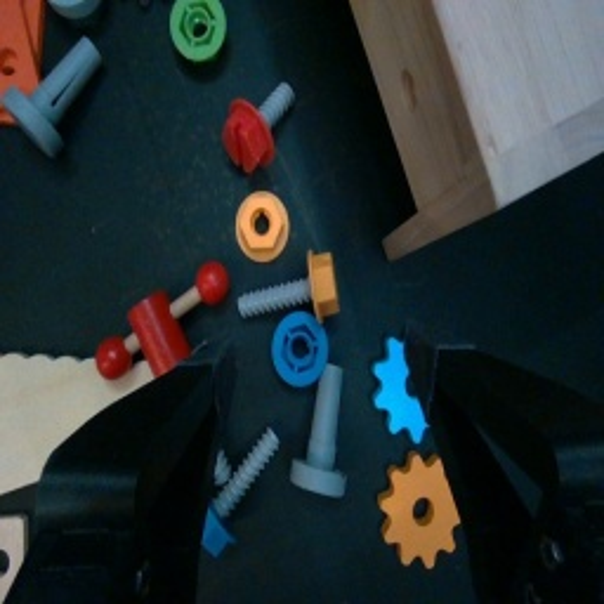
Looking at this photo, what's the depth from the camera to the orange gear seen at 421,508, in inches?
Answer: About 9in.
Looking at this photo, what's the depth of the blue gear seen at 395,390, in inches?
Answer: About 9in.
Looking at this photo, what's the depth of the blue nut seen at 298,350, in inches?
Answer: About 9in.
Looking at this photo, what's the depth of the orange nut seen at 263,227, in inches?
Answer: About 10in.
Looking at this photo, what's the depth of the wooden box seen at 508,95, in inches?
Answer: About 5in.
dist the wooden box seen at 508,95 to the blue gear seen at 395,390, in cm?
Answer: About 15cm.
